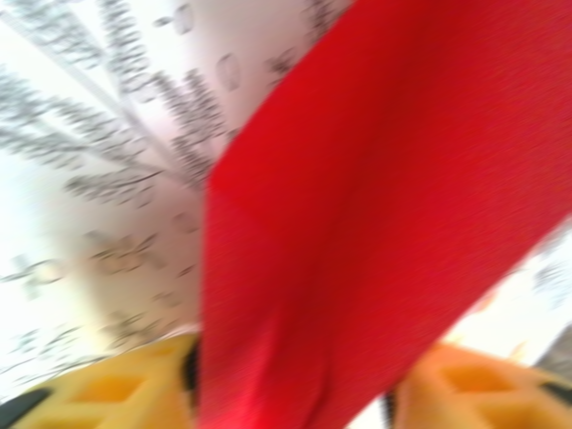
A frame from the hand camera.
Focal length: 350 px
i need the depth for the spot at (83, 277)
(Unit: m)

0.079m

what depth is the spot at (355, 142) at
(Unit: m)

0.084m

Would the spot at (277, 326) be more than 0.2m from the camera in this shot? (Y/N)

N

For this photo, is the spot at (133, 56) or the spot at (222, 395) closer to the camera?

The spot at (133, 56)

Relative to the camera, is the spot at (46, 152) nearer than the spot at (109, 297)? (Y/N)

Y

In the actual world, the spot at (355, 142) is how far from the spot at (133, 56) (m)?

0.050m

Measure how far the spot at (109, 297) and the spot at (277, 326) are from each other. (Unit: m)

0.045m

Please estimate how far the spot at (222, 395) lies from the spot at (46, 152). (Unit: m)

0.075m

